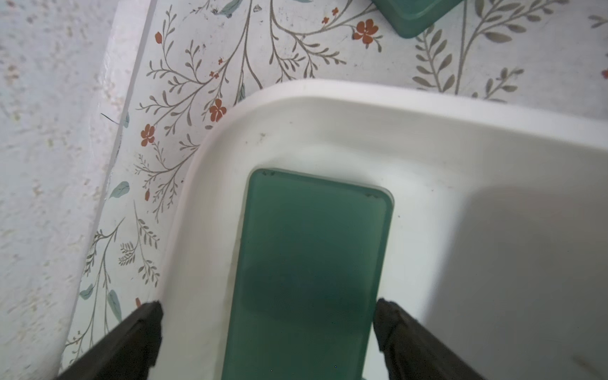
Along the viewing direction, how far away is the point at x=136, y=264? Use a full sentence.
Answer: Looking through the camera, the point at x=136, y=264 is about 18.4 centimetres away.
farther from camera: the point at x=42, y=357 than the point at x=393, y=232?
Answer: yes
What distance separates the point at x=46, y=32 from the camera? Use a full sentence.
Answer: Along the camera's viewing axis, the point at x=46, y=32 is 15.3 centimetres out.
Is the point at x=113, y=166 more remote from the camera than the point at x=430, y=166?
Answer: yes
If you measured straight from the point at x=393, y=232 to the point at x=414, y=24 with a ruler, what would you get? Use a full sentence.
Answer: The point at x=393, y=232 and the point at x=414, y=24 sit about 9.1 centimetres from each other.
